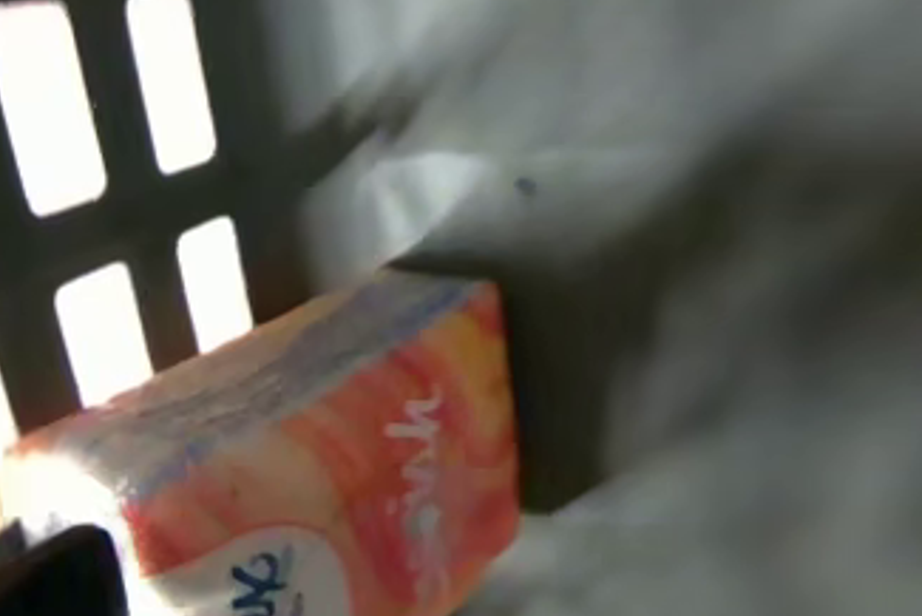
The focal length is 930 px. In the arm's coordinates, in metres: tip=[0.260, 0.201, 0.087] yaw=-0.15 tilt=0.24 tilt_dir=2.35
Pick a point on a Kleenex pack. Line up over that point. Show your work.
Kleenex pack: pixel (307, 512)
Where the gripper would land: (623, 335)
Gap right in the image ≈ -0.034 m
Gap up in the image ≈ -0.006 m
Image right, in the arm's axes = (cos(yaw), sin(yaw)) = (cos(-0.15), sin(-0.15)) = (0.989, -0.149)
Image up, in the arm's axes = (-sin(yaw), cos(yaw)) = (0.149, 0.989)
Move = gap right × image right + gap up × image up = -0.034 × (0.989, -0.149) + (-0.006) × (0.149, 0.989) = (-0.035, -0.001) m
New position = tip + move = (0.260, 0.201) + (-0.035, -0.001) = (0.225, 0.200) m
Distance to move = √((-0.035)² + (-0.001)²) = 0.035 m
Lined up to begin with (within 0.02 m)? 0.035 ≥ 0.02, so no
